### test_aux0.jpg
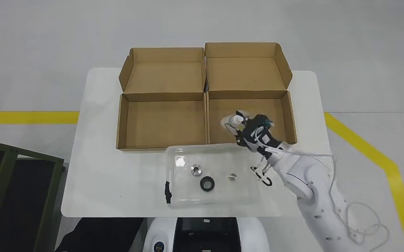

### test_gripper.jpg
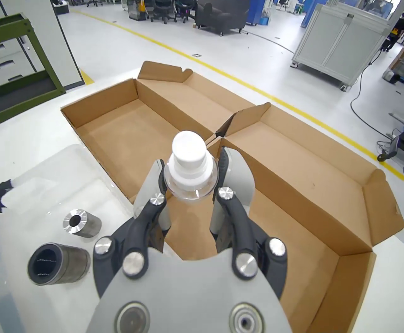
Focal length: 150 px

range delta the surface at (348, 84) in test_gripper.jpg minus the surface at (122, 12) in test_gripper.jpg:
-6.4 ft
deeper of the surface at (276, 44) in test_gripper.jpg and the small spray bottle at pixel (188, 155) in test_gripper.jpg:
The surface at (276, 44) in test_gripper.jpg
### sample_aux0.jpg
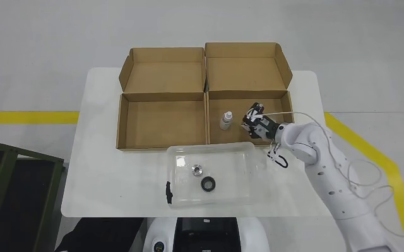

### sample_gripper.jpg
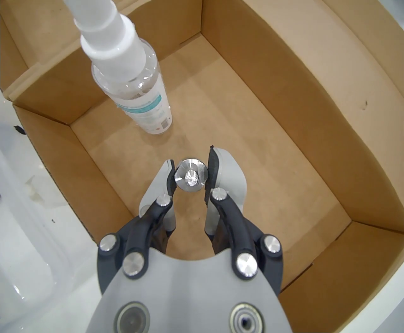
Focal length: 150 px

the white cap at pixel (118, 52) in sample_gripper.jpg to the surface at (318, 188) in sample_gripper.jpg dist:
0.7 ft
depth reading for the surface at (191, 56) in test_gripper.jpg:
7.2 ft
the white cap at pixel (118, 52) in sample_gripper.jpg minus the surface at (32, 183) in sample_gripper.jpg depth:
-0.3 ft
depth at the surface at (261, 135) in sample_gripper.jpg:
0.6 ft
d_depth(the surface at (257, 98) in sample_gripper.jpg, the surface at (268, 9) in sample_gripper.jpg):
0.2 ft
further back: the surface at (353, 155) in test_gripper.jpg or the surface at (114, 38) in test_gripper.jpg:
The surface at (114, 38) in test_gripper.jpg
